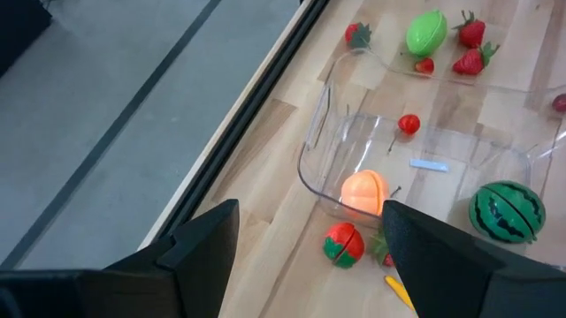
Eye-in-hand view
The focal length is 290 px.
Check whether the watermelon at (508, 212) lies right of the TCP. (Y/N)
Y
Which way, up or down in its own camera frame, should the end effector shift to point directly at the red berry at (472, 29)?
Up
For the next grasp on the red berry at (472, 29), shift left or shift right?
Right
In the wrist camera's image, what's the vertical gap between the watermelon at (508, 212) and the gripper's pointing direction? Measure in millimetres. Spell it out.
Down: eighty millimetres
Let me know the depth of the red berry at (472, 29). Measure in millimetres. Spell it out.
Three hundred ninety millimetres
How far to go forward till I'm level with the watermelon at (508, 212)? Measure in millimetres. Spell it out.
One hundred thirty-nine millimetres
